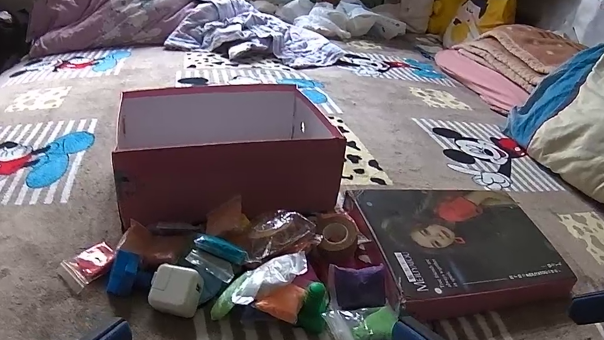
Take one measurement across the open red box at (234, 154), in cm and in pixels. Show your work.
Actual size ≈ 27.4 cm
Endpoints: (111, 163), (345, 146)
Size in pixels = √((345 - 111)² + (163 - 146)²) = 235 px
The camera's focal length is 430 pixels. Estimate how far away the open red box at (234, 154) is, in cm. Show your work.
Distance = focal length · actual size / size in pixels = 430 · 27.4 / 235 = 50.1 cm
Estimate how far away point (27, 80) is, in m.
0.970
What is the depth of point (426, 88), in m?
1.078
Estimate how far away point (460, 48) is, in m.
1.262
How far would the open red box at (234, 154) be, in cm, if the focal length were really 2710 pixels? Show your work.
Distance = focal length · actual size / size in pixels = 2710 · 27.4 / 235 = 316.0 cm
